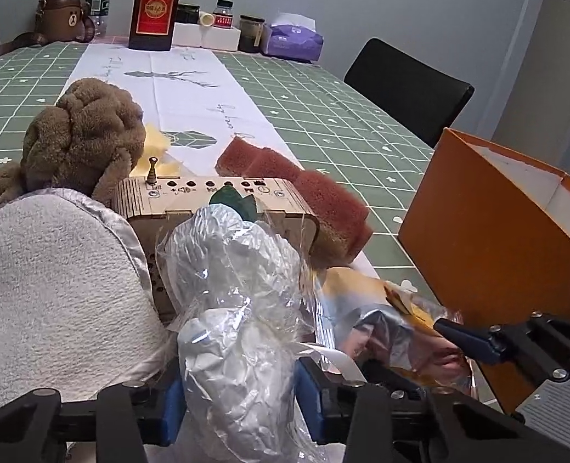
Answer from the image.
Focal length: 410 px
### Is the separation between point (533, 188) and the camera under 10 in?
No.

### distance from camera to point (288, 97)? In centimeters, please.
Relative to the camera, point (288, 97) sits at a depth of 70 cm.

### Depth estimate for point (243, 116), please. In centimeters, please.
In this image, the depth of point (243, 116) is roughly 56 cm.

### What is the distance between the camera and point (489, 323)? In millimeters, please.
Point (489, 323) is at a depth of 270 mm.

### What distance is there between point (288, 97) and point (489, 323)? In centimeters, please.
Point (288, 97) and point (489, 323) sit about 54 cm from each other.

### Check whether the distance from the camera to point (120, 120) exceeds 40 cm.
No.

